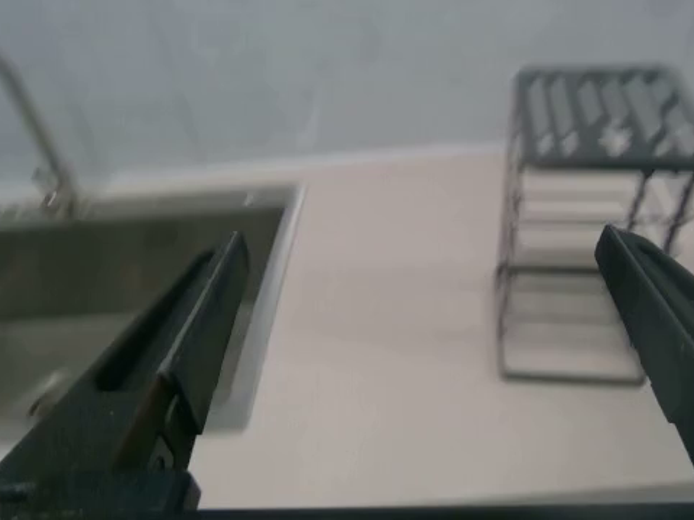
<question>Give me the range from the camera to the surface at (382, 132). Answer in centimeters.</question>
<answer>78.4 centimeters.</answer>
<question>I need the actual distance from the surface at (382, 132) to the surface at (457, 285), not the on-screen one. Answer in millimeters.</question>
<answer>371 millimeters.</answer>
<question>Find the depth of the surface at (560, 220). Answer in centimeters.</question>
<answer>60.7 centimeters.</answer>
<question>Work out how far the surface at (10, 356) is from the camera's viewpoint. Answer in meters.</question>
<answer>0.772 meters.</answer>
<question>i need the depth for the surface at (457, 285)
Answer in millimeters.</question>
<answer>508 millimeters.</answer>
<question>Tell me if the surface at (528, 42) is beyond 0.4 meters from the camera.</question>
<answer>Yes.</answer>
